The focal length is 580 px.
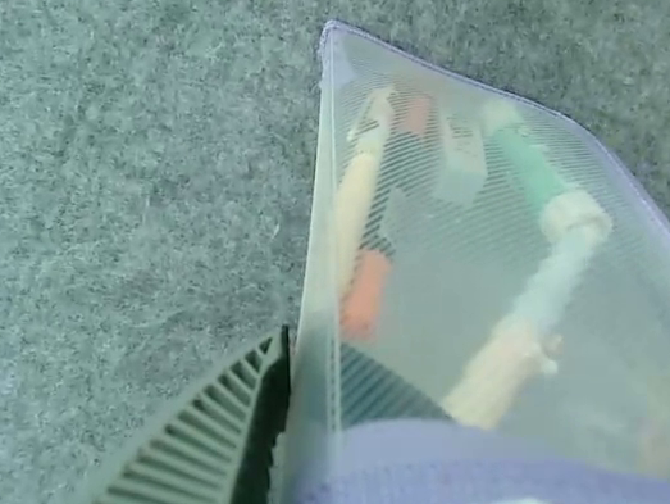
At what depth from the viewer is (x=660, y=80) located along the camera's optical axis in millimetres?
273

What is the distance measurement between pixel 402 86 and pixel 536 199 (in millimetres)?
76

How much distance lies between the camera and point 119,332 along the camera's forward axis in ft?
0.795

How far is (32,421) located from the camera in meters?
0.240

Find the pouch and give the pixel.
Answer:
(493, 241)

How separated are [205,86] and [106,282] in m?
0.090

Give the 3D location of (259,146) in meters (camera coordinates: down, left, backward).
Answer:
(-0.044, 0.032, -0.243)

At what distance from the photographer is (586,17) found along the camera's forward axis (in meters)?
0.262

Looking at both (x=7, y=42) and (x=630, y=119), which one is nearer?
(x=7, y=42)

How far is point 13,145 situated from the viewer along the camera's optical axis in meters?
0.227

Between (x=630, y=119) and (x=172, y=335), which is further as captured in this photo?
(x=630, y=119)

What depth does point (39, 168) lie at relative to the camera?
0.229 m

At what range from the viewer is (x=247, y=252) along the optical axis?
0.248 metres

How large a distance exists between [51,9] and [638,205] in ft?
0.863

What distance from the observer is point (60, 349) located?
0.239 metres

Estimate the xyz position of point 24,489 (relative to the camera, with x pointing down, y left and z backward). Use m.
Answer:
(0.099, 0.130, -0.243)
